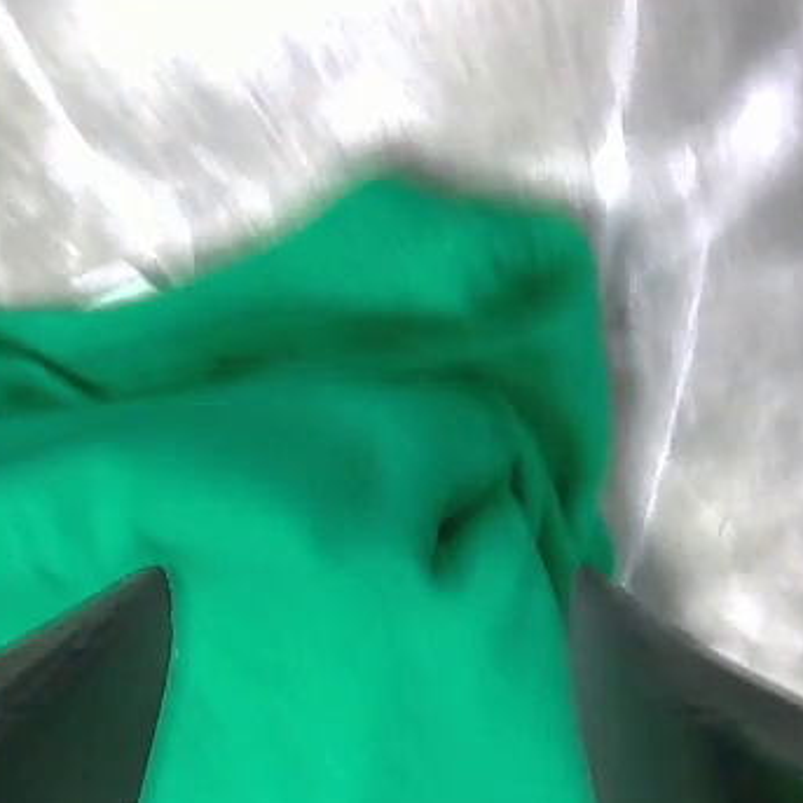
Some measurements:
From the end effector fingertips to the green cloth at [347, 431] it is 5 cm.
